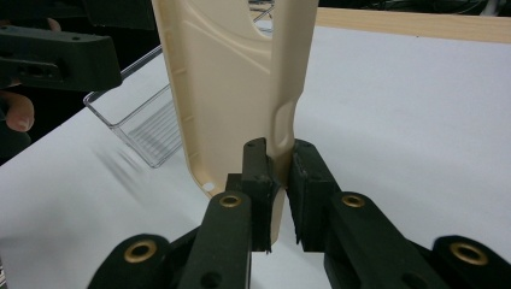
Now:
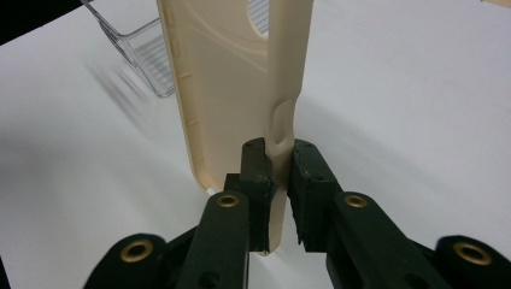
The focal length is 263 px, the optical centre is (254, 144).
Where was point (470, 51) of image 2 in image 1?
[412, 82]
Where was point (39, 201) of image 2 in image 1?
[51, 277]
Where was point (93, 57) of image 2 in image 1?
[99, 142]
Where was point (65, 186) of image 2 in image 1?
[74, 259]
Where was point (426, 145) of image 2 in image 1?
[382, 172]
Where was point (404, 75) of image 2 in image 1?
[357, 113]
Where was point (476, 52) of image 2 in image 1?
[417, 83]
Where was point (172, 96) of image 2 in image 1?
[163, 165]
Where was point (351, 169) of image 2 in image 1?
hidden
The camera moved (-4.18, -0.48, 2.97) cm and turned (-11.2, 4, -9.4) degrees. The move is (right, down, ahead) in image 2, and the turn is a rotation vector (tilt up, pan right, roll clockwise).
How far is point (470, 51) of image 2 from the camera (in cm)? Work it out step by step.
In image 1: (412, 82)
Lens distortion: small
Corrected for the turn = (412, 82) rotated by (11.2, -4, 9.4) degrees = (408, 55)
Disparity in x = 408 - 470 = -62 px
Pixels from centre = 408 - 254 = 154 px
Depth = (focal length · move right - pixels from centre · move ahead) / disparity = (263 · (-4.18) - 154 · 2.97) / (-62) = (-1099.34 - 457.38) / (-62) = -1556.72 / (-62) = 25.1 cm
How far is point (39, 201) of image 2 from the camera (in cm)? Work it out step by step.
In image 1: (51, 277)
Lens distortion: small
Corrected for the turn = (51, 277) rotated by (11.2, -4, 9.4) degrees = (20, 188)
Disparity in x = 20 - 39 = -19 px
Pixels from centre = 20 - 254 = -234 px
Depth = (focal length · move right - pixels from centre · move ahead) / disparity = (263 · (-4.18) - (-234) · 2.97) / (-19) = (-1099.34 - (-694.98)) / (-19) = -404.36 / (-19) = 21.3 cm
